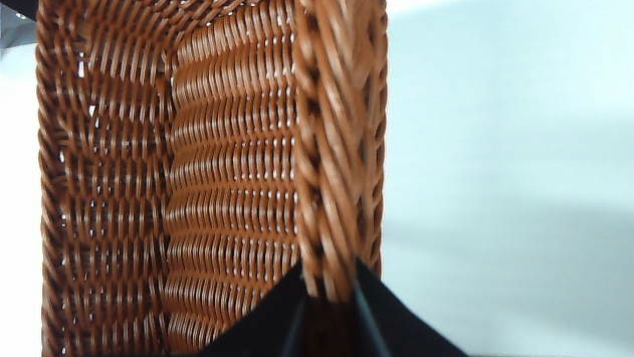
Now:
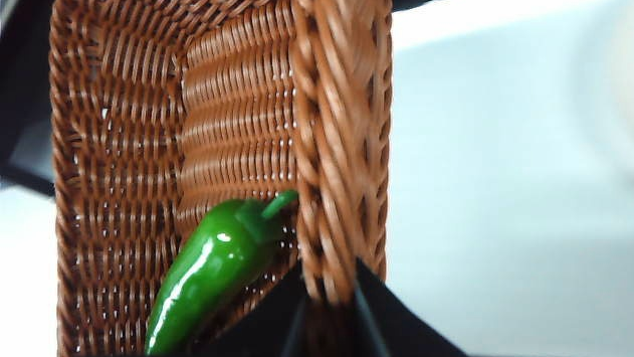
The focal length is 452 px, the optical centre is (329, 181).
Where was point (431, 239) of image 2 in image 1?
[537, 130]
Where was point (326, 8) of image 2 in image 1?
moved
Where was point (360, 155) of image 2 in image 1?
moved
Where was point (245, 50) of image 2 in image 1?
moved
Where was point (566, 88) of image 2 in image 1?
out of view
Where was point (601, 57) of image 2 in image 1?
out of view
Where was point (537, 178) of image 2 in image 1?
out of view
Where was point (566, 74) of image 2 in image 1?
out of view
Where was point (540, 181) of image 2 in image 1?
out of view
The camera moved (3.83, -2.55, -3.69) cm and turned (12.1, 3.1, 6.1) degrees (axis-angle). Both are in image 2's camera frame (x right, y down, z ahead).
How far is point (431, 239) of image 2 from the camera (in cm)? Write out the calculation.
Same point in image 1: (537, 130)
Lens distortion: small
Corrected for the turn = (537, 130) rotated by (-12.1, -3.1, -6.1) degrees = (506, 206)
Disparity in x = 506 - 431 = 75 px
Pixels from centre = 506 - 329 = 177 px
Depth = (focal length · move right - pixels from centre · move ahead) / disparity = (452 · 3.83 - 177 · (-3.69)) / 75 = (1731.16 - (-653.13)) / 75 = 2384.29 / 75 = 31.8 cm
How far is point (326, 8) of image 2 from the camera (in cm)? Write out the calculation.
Same point in image 1: it moved, so can't triangulate
Depth by eye ≈ 10.7 cm
